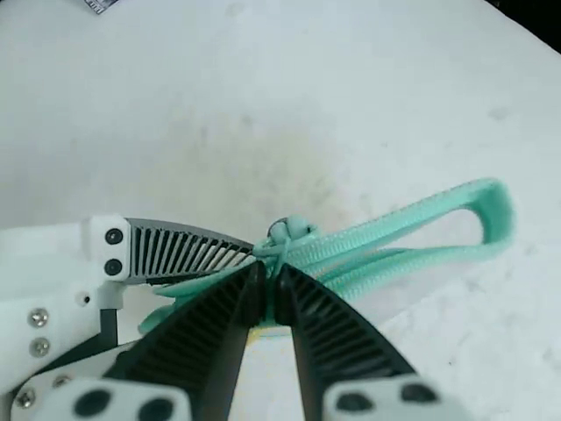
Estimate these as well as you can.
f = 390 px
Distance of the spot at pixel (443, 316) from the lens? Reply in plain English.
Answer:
33.6 cm or so.
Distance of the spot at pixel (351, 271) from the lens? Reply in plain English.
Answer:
16.1 cm or so.
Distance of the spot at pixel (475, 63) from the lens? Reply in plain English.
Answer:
40.6 cm or so.
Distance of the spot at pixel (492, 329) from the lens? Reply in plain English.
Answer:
33.5 cm or so.
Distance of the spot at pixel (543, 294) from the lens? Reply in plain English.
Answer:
34.6 cm or so.
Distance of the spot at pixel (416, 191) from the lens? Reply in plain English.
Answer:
36.5 cm or so.
